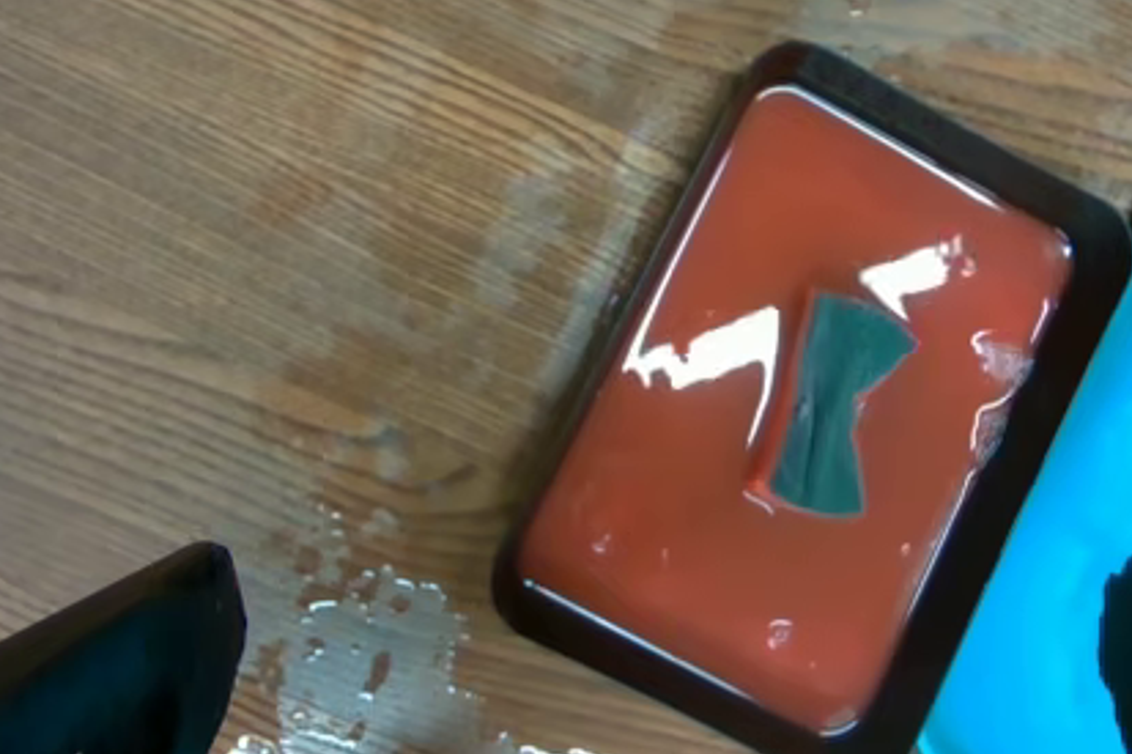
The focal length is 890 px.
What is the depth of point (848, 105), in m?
0.403
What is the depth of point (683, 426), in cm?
39.3
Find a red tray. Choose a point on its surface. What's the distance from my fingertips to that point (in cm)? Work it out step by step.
Where the fingertips would meet: pixel (666, 594), depth ≈ 9.5 cm
Red tray: pixel (672, 500), depth ≈ 39.0 cm
Ahead = object depth − fingertip depth = 39.0 − 9.5 = 29.5 cm
Right of the fingertips ≈ 0.0 cm
Down from the fingertips ≈ 6.3 cm
Total distance = √(ahead² + right² + down²) = √(29.5² + 0.0² + 6.3²) = 30.2 cm
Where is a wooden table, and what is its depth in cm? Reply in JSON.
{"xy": [152, 141], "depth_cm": 38.7}
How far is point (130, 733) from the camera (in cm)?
8.0
